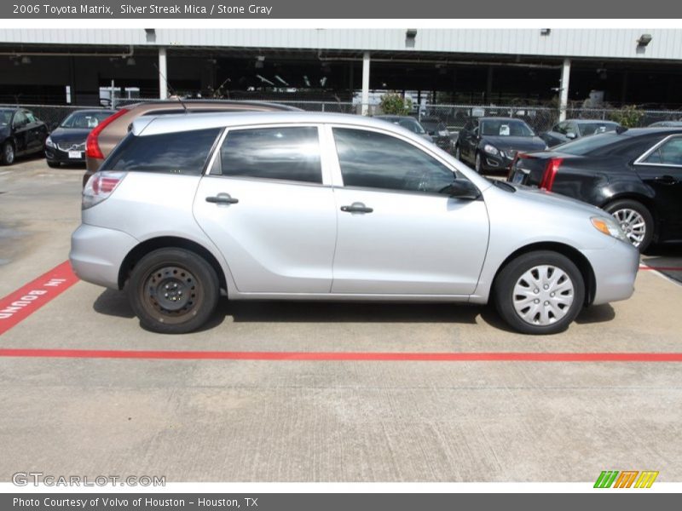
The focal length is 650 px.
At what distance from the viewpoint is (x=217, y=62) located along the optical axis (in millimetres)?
34812

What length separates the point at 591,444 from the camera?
12.1ft

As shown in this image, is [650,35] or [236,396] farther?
[650,35]

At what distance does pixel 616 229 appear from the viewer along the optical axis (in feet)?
18.0

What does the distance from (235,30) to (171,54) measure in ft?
17.1

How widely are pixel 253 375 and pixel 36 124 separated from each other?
17509 millimetres

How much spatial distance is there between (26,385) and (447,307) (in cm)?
355

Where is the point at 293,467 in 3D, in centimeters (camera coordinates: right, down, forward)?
(-25, 110, 339)

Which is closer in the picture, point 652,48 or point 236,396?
point 236,396

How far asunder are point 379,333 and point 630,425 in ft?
6.84

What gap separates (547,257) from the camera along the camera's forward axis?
17.1 ft

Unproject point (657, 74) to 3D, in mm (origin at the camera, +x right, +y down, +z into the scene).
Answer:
(18115, -10362, 37438)

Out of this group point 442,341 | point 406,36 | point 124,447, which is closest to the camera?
point 124,447

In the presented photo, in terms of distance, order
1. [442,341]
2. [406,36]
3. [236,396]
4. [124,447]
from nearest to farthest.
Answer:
[124,447], [236,396], [442,341], [406,36]

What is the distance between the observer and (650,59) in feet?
88.2

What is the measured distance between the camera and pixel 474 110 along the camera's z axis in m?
22.5

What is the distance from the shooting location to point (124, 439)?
3.65 metres

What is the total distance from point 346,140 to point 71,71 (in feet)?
118

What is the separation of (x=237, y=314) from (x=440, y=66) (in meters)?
27.6

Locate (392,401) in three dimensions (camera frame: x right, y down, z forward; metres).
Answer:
(0.33, 0.93, 4.16)

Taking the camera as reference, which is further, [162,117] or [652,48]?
[652,48]

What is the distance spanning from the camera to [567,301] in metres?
5.27

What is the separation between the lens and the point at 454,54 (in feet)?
90.0
